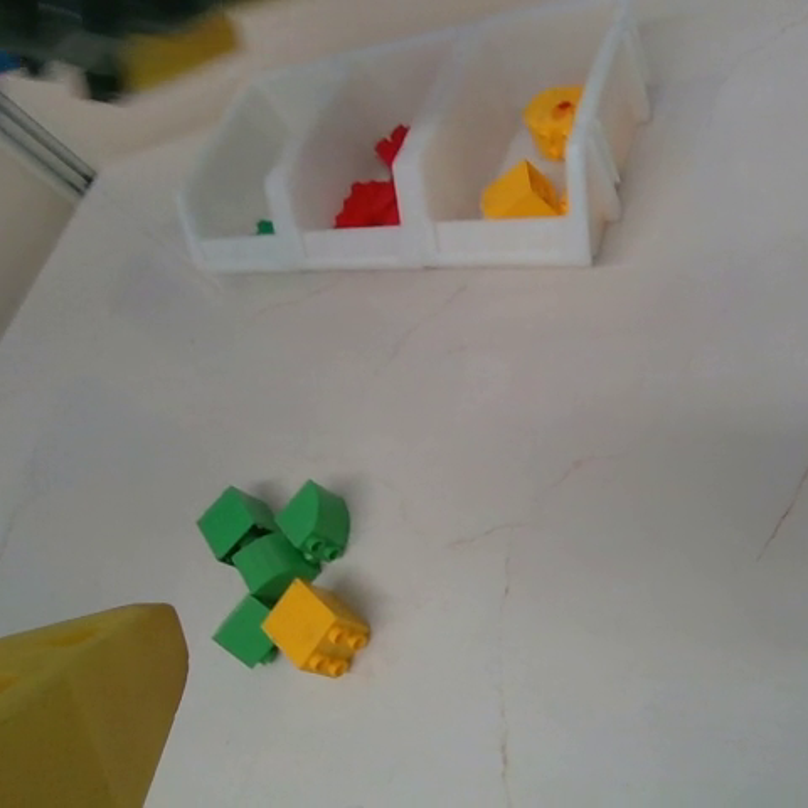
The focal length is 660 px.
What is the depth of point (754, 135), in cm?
41.4
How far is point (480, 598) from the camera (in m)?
0.341
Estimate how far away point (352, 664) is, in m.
0.353
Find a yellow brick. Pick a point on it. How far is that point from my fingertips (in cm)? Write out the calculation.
Where the fingertips would meet: at (511, 640), depth ≈ 9.4 cm
Yellow brick: at (312, 627), depth ≈ 33.7 cm
Forward = object depth − fingertip depth = 33.7 − 9.4 = 24.3 cm
Right of the fingertips ≈ -9.8 cm
Down from the fingertips ≈ 8.0 cm
Total distance = √(forward² + right² + down²) = √(24.3² + (-9.8)² + 8.0²) = 27.4 cm
